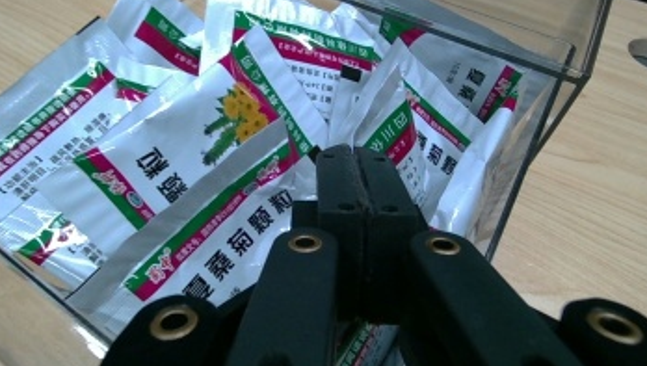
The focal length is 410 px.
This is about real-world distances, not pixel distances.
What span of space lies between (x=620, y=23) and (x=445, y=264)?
1.326 ft

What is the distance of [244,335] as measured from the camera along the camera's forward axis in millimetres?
53

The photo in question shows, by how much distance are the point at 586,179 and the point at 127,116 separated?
0.838 feet

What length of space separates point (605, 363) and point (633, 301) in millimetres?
195

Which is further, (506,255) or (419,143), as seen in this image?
(506,255)

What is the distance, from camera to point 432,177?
14.8 cm

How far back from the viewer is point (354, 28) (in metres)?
0.162

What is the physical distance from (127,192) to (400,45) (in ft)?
0.338

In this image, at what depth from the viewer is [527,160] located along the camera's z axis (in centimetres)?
11.9

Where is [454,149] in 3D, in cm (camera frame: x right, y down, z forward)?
(5.1, -1.3, 15.6)

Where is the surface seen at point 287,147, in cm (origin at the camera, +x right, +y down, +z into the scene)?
(-1.2, -1.2, 13.2)

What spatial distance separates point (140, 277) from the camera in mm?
103

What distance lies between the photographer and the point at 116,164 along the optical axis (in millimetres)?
107

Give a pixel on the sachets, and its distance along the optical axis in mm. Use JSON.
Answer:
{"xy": [203, 158], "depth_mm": 119}

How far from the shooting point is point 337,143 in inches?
5.64

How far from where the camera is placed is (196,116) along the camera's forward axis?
0.382 feet

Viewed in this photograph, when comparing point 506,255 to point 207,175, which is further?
point 506,255

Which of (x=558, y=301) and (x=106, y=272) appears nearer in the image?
(x=106, y=272)
